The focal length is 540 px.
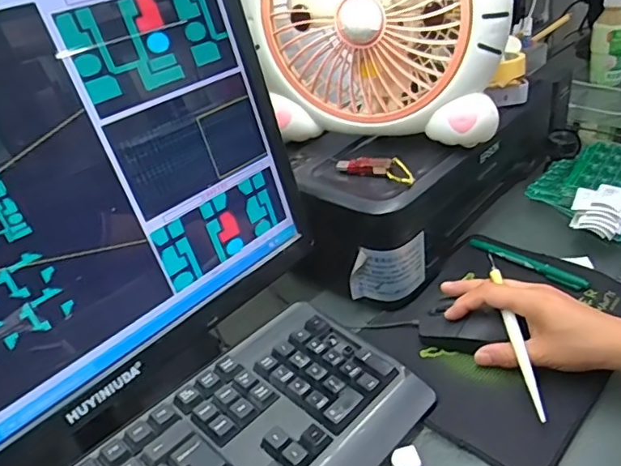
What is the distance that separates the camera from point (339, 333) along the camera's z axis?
0.482 m

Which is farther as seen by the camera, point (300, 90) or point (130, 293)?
point (300, 90)

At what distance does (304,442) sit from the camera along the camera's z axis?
1.285ft

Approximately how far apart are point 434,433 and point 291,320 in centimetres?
15.7

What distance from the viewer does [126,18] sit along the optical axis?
0.381 m

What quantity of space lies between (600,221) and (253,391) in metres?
0.386

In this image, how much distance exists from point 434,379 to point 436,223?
17.1cm

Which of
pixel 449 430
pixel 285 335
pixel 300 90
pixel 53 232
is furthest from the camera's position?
pixel 300 90

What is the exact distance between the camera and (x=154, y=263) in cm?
42.2

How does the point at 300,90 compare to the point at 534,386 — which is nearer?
the point at 534,386

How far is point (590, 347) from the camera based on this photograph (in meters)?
0.391

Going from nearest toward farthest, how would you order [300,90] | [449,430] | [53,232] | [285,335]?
1. [53,232]
2. [449,430]
3. [285,335]
4. [300,90]

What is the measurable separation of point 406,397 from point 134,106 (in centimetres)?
29.4

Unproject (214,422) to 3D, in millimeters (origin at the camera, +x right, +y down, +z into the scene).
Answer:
(-68, 140, 412)

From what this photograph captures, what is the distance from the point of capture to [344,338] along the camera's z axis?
0.478m

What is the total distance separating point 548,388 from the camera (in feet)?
1.333

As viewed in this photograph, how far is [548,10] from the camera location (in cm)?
154.1

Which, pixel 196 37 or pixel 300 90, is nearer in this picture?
pixel 196 37

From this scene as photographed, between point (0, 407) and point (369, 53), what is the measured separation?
0.393 metres

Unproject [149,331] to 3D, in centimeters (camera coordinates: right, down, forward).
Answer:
(-11.7, 7.3, 42.4)

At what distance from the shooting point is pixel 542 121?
0.681 meters

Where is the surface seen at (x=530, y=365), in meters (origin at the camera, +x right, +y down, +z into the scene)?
(0.174, 0.105, 0.408)

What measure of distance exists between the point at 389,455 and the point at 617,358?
18.6cm
